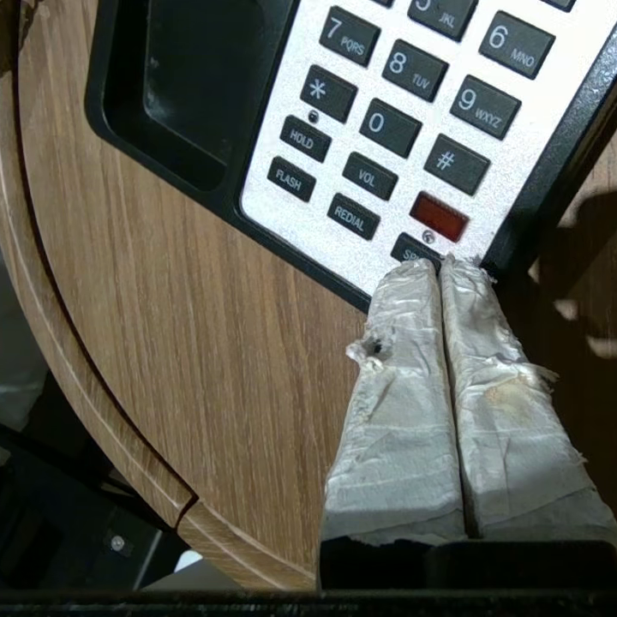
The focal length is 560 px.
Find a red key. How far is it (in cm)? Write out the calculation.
Position in the image: (438, 215)
Edge pixels: (414, 202), (463, 231)
Apparent span = √((463 − 414)² + (231 − 202)²) = 57 px
Physical span ≈ 1.5 cm
Depth = focal length × physical span ÷ apparent span = 560 × 1.5 ÷ 57 = 14.7 cm
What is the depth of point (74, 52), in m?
0.23
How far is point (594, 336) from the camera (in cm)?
16.7
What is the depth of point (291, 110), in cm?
15.0
